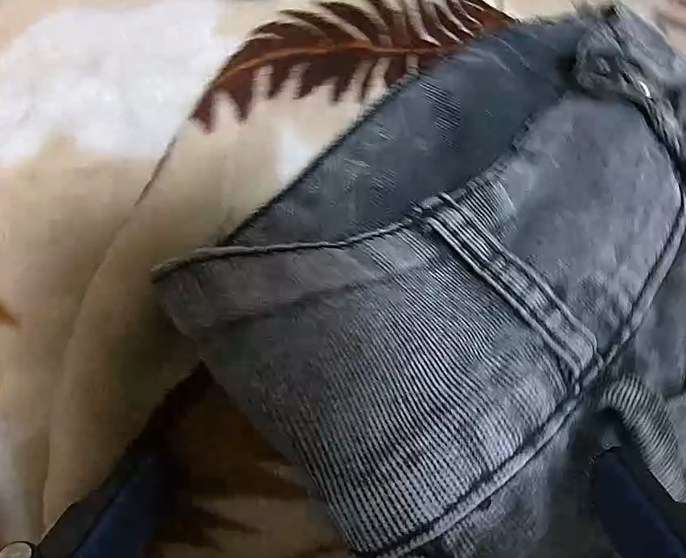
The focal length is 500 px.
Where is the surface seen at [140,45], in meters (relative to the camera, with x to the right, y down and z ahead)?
(-0.084, -0.096, 0.175)

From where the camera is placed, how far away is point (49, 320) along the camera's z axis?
0.121 meters

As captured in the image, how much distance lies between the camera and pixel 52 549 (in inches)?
2.54

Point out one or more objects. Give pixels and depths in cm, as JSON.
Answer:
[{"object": "beige leaf-print blanket", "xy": [78, 94], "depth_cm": 15.7}]

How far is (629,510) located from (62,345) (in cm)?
14.3

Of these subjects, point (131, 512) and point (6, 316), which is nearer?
point (131, 512)

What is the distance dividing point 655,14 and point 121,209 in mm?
467

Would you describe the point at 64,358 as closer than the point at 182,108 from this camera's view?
Yes

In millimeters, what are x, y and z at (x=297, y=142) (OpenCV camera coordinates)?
(-14, -42, 150)

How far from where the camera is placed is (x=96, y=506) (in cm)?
7.9

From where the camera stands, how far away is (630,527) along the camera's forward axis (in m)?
0.077

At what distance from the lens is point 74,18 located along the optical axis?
0.179 metres

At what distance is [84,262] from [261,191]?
0.057 metres

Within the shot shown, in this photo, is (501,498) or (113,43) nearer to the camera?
(501,498)

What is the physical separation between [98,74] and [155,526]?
160 millimetres

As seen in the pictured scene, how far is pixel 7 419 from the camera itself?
105 mm

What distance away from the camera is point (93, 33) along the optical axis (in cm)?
17.5

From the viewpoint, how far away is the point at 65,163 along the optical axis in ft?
0.469
